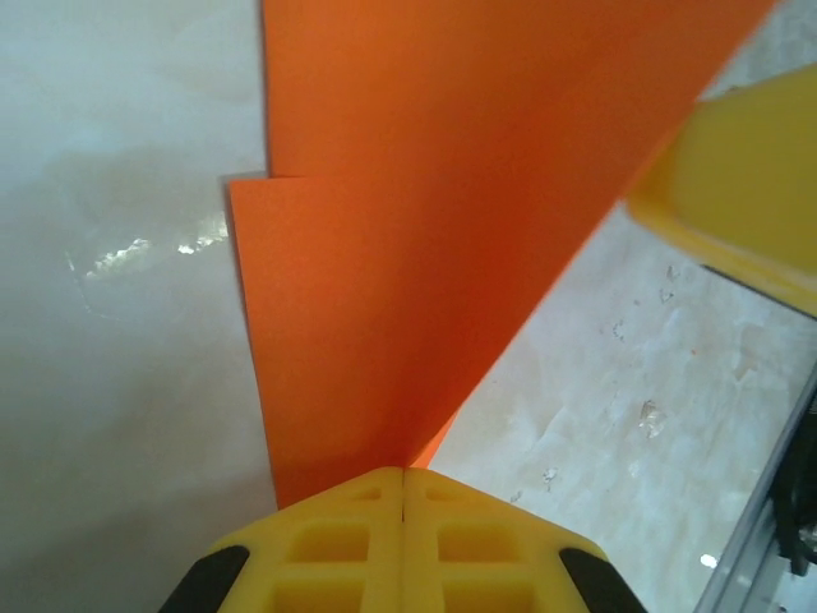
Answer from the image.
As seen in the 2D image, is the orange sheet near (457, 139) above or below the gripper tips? Above.
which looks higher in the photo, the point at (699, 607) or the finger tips The finger tips.
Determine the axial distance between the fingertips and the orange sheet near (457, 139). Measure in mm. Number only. 40
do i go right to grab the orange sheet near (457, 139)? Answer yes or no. Yes.
